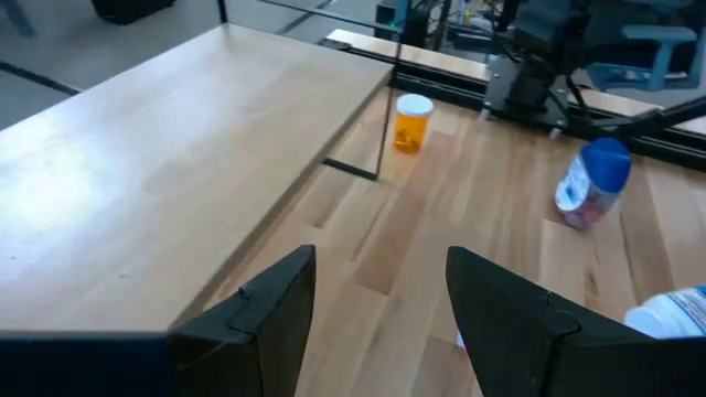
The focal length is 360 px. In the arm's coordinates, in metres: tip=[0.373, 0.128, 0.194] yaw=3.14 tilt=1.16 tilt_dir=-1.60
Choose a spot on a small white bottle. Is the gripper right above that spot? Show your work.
Small white bottle: pixel (670, 315)
Going straight down, the gripper lands at: (370, 352)
Gap right in the picture: about 0.266 m
Gap up in the picture: about 0.084 m
Picture right, in the arm's axes = (cos(yaw), sin(yaw)) = (cos(3.14), sin(3.14)) = (-1.000, 0.002)
Picture up, in the arm's axes = (-sin(yaw), cos(yaw)) = (-0.002, -1.000)
Move = gap right * picture right + gap up * picture up = 0.266 * (-1.000, 0.002) + 0.084 * (-0.002, -1.000) = (-0.266, -0.083) m
Goal = tip + move = (0.373, 0.128) + (-0.266, -0.083) = (0.107, 0.045) m
Length of the move = sqrt((-0.266)^2 + (-0.083)^2) = 0.279 m
Lined up (within 0.02 m)? 0.279 >= 0.02, so no
